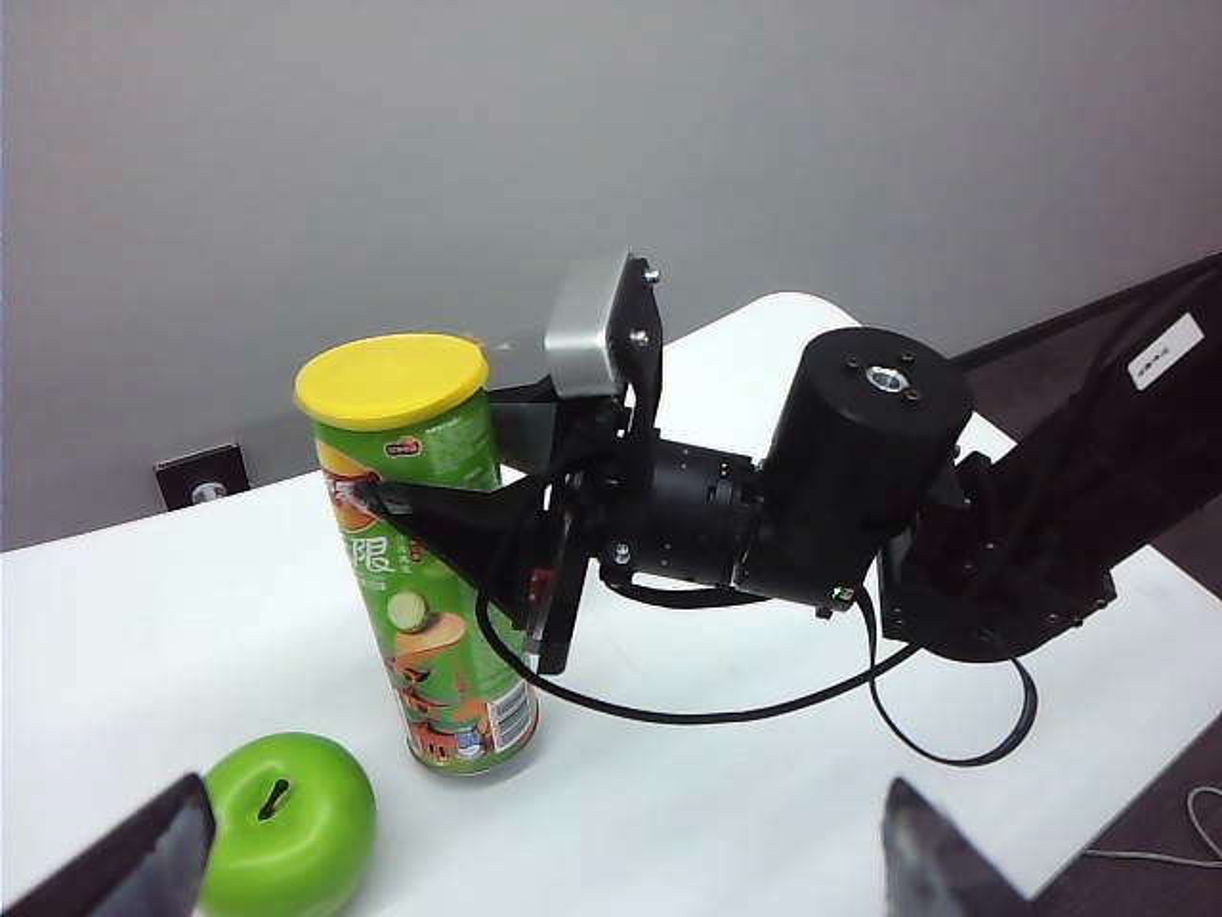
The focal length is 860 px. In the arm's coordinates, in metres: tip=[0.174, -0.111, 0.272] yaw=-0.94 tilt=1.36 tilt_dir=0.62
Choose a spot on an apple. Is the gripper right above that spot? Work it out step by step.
Apple: pixel (287, 822)
Going straight down, the gripper lands: below the picture
Gap right in the picture ≈ -0.115 m
Gap up in the picture ≈ 0.121 m
Picture right, in the arm's axes = (cos(yaw), sin(yaw)) = (cos(-0.94), sin(-0.94)) = (0.590, -0.808)
Picture up, in the arm's axes = (-sin(yaw), cos(yaw)) = (0.808, 0.590)
Move = gap right × picture right + gap up × picture up = -0.115 × (0.590, -0.808) + 0.121 × (0.808, 0.590) = (0.030, 0.164) m
Goal = tip + move = (0.174, -0.111) + (0.030, 0.164) = (0.204, 0.053) m
Length of the move = √(0.030² + 0.164²) = 0.167 m
Lined up (within 0.02 m)? 0.167 ≥ 0.02, so no
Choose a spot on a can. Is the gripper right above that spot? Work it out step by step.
Can: pixel (428, 574)
Going straight down, the gripper lands: below the picture
Gap right in the picture ≈ -0.062 m
Gap up in the picture ≈ 0.180 m
Picture right, in the arm's axes = (cos(yaw), sin(yaw)) = (cos(-0.94), sin(-0.94)) = (0.590, -0.808)
Picture up, in the arm's axes = (-sin(yaw), cos(yaw)) = (0.808, 0.590)
Move = gap right × picture right + gap up × picture up = -0.062 × (0.590, -0.808) + 0.180 × (0.808, 0.590) = (0.109, 0.156) m
Goal = tip + move = (0.174, -0.111) + (0.109, 0.156) = (0.283, 0.045) m
Length of the move = √(0.109² + 0.156²) = 0.190 m
Lined up (within 0.02 m)? 0.190 ≥ 0.02, so no
